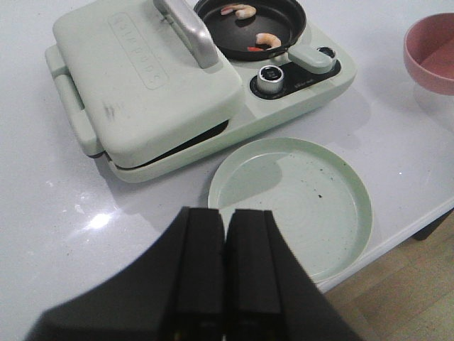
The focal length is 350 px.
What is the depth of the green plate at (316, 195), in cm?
39.3
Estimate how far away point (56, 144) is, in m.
0.466
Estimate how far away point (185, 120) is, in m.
0.360
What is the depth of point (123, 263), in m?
0.375
